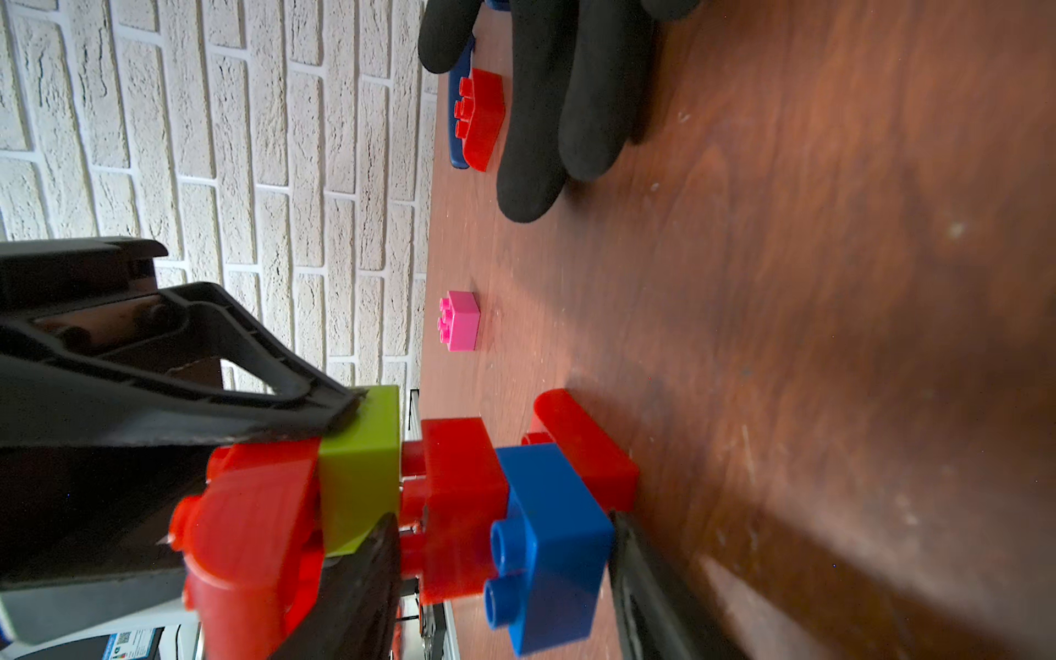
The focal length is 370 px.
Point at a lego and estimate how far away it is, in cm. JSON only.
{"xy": [460, 312], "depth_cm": 25.4}
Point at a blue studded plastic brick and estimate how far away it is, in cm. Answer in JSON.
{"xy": [551, 542], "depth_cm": 7.7}
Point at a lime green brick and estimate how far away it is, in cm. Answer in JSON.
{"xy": [357, 452], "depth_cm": 9.6}
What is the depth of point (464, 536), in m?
0.09
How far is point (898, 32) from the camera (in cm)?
5.1
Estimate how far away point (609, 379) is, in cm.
11.1
